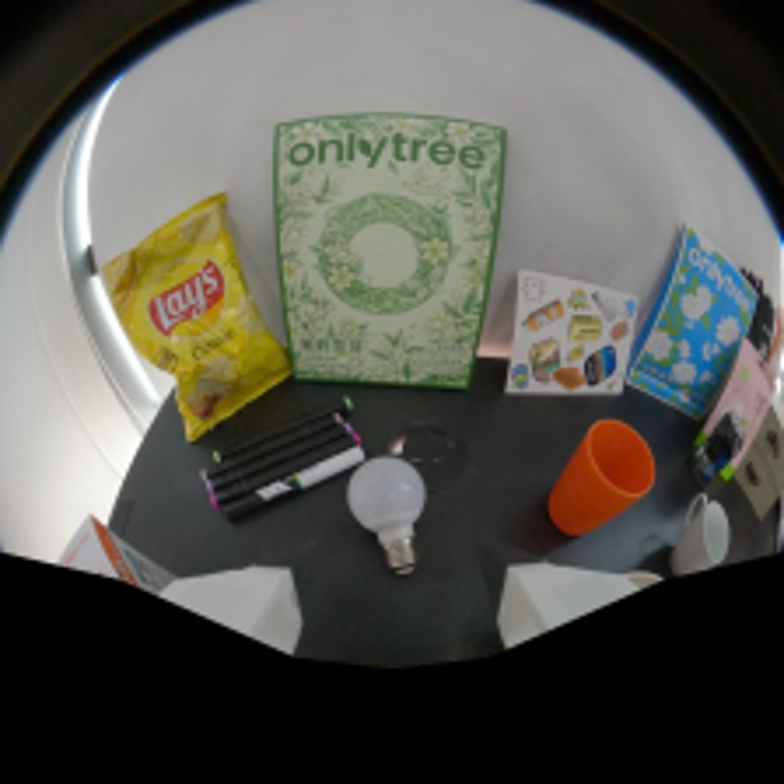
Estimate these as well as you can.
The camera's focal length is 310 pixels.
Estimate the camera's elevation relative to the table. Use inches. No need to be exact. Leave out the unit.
10
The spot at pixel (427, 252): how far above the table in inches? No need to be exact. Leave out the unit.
6
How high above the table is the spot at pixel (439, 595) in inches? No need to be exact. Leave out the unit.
0
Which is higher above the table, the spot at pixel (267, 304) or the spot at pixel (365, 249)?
spot at pixel (365, 249)
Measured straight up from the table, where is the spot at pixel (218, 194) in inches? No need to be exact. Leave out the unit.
9
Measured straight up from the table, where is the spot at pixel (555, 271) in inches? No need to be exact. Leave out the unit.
6
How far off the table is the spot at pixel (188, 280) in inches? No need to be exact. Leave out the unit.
6
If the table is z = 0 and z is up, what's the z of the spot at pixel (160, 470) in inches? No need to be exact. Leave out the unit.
0
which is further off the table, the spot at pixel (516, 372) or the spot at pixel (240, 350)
spot at pixel (240, 350)
